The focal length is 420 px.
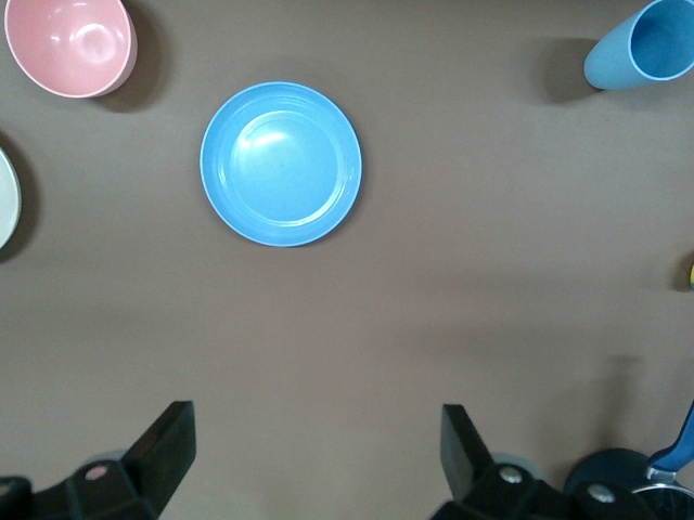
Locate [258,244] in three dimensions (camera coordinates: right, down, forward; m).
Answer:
(-0.120, -0.023, 0.556)

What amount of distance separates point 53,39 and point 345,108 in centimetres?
35.1

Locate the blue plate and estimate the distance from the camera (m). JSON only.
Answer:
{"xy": [281, 163], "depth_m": 0.530}

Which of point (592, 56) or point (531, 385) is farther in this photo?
point (531, 385)

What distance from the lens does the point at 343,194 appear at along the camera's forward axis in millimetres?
531

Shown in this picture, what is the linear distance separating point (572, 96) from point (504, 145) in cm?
10.1

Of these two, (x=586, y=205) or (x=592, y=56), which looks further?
(x=586, y=205)

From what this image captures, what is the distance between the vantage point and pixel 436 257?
55.9 cm

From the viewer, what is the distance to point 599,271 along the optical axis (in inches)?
22.21

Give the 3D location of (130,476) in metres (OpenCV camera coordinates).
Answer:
(-0.058, 0.057, 0.111)

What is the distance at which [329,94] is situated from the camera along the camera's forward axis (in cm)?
52.1

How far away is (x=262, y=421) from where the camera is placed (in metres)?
0.604

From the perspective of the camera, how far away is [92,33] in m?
0.495

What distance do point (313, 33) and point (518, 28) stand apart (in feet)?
0.820

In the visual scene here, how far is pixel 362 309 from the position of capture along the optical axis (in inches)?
22.52

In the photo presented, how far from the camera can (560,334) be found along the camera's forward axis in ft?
1.905

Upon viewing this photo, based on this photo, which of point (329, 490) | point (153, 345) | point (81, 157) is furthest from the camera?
point (329, 490)

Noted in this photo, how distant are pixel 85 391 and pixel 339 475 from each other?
0.388 meters
